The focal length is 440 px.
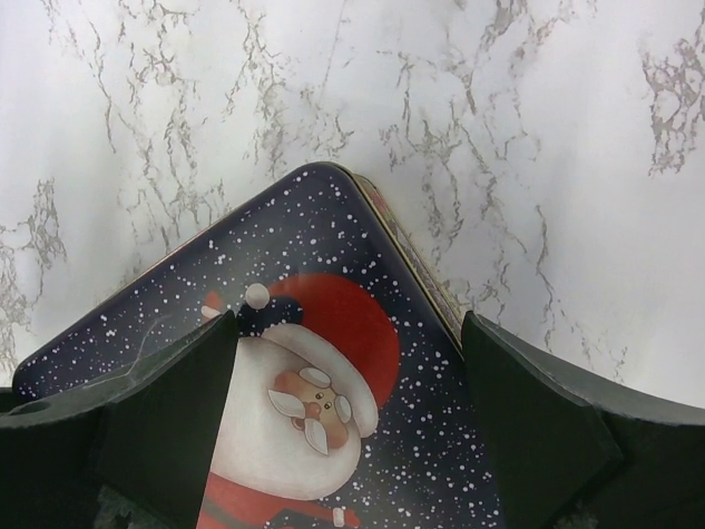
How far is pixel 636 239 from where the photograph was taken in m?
0.183

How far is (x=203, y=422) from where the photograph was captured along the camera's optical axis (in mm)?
117

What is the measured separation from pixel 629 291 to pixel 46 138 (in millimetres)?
313

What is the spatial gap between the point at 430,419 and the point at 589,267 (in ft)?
0.338

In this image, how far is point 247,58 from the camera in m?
0.215

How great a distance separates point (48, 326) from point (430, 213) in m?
0.236

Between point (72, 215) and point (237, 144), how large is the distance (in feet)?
0.366

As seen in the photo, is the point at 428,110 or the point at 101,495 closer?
the point at 101,495

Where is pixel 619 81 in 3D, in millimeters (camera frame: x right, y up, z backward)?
(111, 76, -179)

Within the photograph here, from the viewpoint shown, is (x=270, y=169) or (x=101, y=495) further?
(x=270, y=169)

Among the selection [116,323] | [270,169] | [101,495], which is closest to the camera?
[101,495]

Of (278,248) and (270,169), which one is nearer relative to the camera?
(278,248)

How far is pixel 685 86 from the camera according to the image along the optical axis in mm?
173

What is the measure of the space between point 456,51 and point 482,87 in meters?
0.020

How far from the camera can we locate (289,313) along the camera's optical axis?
146mm

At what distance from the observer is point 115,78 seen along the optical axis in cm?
23.3

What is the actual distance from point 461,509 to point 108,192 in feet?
0.764

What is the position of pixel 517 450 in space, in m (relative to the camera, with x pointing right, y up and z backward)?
(0.038, -0.043, -0.099)

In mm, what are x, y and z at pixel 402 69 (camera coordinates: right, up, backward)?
(23, 89, -198)

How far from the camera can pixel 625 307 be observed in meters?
0.186

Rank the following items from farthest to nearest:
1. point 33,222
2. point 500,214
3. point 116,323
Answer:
point 33,222 → point 500,214 → point 116,323

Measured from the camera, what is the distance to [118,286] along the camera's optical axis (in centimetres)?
24.6

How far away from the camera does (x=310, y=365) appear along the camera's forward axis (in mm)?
147
